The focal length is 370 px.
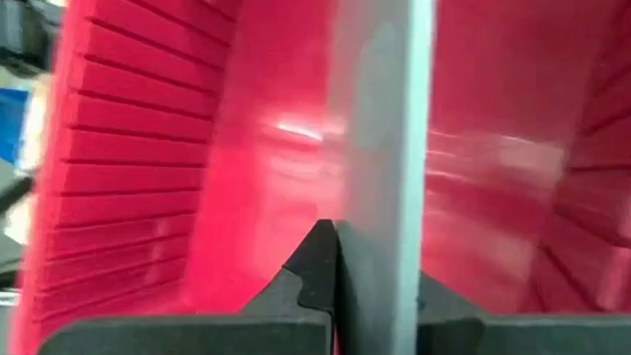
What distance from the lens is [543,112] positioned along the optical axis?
341mm

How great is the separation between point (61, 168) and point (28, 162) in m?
0.459

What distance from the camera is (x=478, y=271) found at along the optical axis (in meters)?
0.363

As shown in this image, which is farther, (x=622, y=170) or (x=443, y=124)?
(x=443, y=124)

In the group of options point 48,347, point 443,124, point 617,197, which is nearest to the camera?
point 48,347

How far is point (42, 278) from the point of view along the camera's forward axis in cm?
33.7

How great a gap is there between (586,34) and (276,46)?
1.019ft

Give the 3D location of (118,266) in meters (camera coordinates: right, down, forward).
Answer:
(-0.220, 0.099, 0.407)

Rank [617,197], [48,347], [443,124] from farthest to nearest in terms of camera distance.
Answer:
[443,124]
[617,197]
[48,347]

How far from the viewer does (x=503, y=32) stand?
1.160 feet

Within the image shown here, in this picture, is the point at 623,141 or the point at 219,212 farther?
the point at 219,212

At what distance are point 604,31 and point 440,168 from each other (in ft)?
0.583

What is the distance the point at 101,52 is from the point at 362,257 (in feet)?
1.161

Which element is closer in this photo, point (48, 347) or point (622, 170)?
point (48, 347)

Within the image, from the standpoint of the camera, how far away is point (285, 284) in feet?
0.225

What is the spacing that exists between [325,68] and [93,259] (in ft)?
1.060

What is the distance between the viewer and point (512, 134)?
0.351 meters

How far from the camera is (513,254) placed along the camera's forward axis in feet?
1.153

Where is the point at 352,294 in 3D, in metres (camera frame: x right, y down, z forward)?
(0.008, 0.025, 0.079)

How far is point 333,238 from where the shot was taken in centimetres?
9.3

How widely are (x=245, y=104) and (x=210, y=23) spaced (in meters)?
0.103

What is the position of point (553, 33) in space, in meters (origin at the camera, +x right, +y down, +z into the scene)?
(0.214, -0.130, 0.337)

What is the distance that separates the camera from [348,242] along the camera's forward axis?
86mm
